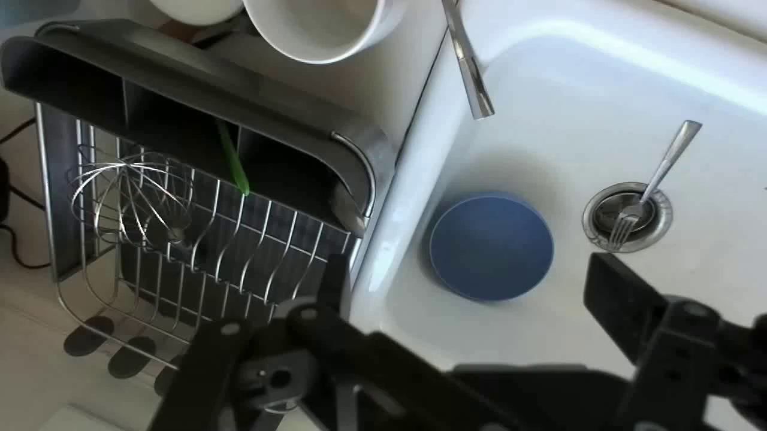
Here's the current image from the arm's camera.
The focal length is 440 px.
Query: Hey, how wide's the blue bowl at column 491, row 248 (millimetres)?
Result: ~175 millimetres
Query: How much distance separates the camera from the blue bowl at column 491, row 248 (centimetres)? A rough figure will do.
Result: ~62 centimetres
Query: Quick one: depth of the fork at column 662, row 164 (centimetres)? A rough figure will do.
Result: ~57 centimetres
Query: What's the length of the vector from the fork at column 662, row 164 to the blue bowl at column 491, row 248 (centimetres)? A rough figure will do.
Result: ~24 centimetres
